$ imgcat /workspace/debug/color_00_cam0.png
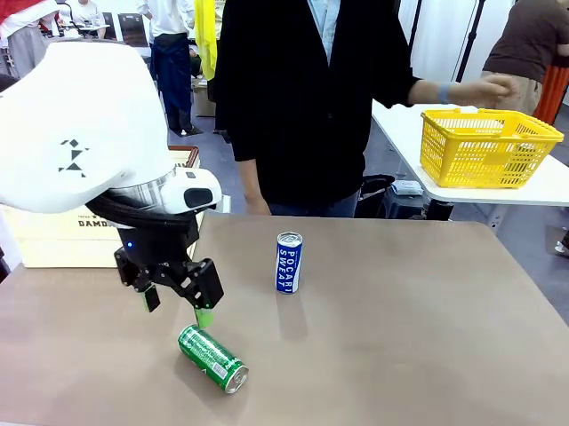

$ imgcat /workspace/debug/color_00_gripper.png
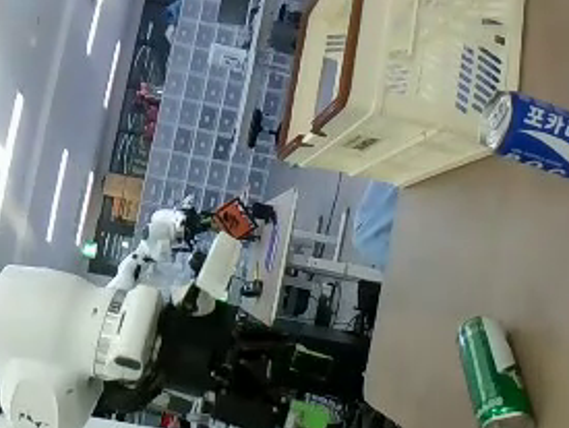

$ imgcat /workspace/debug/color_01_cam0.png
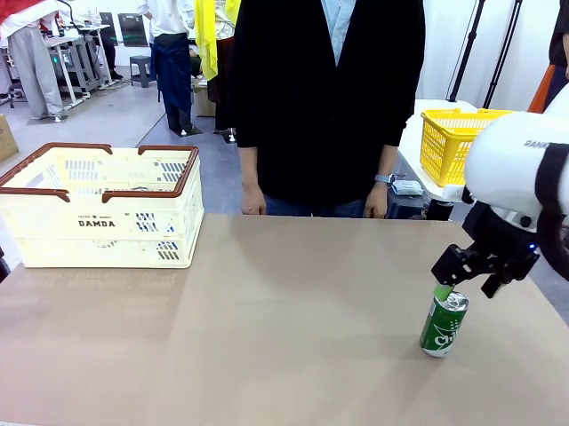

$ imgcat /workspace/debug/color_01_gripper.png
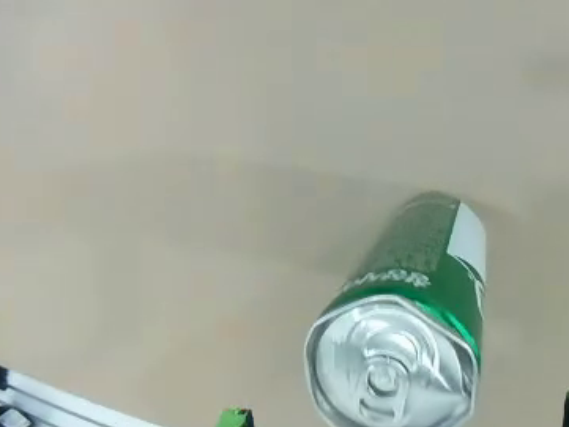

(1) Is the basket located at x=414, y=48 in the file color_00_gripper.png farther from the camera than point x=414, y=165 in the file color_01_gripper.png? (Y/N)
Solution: Y
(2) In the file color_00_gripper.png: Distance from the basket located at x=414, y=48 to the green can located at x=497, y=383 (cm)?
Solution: 36.0 cm
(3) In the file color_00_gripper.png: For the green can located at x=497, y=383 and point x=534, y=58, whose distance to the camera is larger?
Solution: point x=534, y=58
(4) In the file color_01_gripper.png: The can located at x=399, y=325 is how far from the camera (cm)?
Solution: 15.2 cm
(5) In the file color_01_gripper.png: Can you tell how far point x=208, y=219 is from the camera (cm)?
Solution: 29.3 cm
